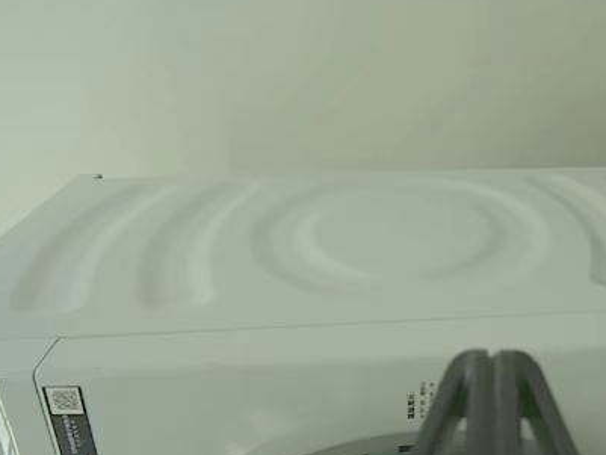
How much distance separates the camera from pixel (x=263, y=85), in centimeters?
I'd say 112.6 cm.
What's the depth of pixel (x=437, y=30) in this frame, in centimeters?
That's 108.8 cm.
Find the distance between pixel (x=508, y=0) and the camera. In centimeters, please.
Somewhere near 107.3 cm.
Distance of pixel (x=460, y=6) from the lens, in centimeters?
Looks like 107.9 cm.
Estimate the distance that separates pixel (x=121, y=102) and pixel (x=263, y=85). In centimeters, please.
~19.7 cm
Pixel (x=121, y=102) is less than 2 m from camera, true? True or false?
true
